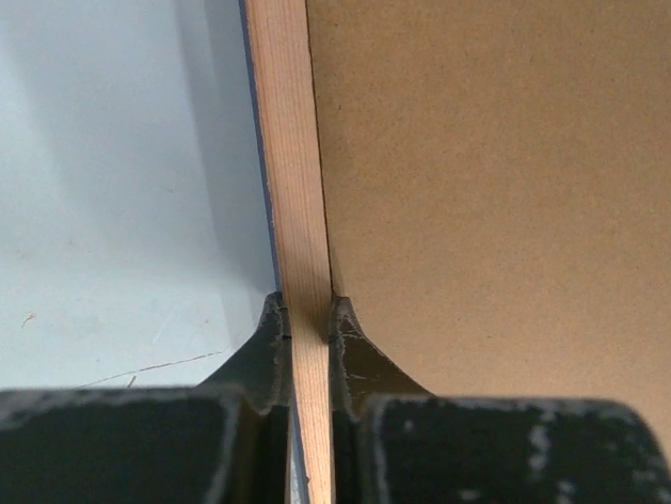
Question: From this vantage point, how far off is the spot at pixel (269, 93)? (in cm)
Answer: 11.8 cm.

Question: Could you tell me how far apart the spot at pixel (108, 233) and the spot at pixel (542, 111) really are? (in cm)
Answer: 14.8 cm.

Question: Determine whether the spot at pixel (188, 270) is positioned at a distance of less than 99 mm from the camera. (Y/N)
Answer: N.

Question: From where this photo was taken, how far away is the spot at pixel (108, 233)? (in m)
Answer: 0.136 m.

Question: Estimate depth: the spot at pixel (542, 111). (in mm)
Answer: 159 mm.

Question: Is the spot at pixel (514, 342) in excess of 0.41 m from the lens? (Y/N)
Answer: N.

